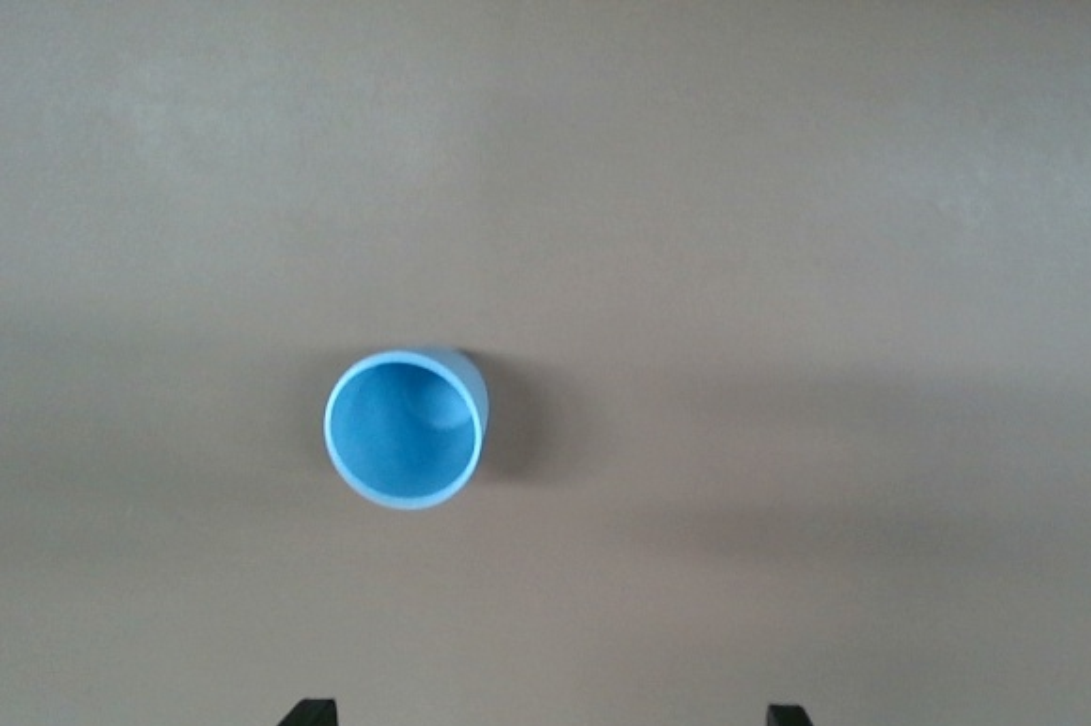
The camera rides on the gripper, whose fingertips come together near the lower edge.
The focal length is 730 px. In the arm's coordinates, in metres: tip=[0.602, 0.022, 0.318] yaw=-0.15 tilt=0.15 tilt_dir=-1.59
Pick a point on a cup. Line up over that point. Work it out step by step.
Cup: pixel (407, 412)
Going straight down, the gripper lands at: (575, 419)
Offset right in the picture ≈ -0.104 m
Offset up in the picture ≈ 0.008 m
Picture right, in the arm's axes = (cos(yaw), sin(yaw)) = (cos(-0.15), sin(-0.15)) = (0.989, -0.149)
Picture up, in the arm's axes = (-sin(yaw), cos(yaw)) = (0.149, 0.989)
Move = offset right × picture right + offset up × picture up = -0.104 × (0.989, -0.149) + 0.008 × (0.149, 0.989) = (-0.102, 0.023) m
Goal = tip + move = (0.602, 0.022) + (-0.102, 0.023) = (0.500, 0.045) m
Distance to move = √((-0.102)² + 0.023²) = 0.105 m
Already lined up (within 0.02 m)? 0.105 ≥ 0.02, so no
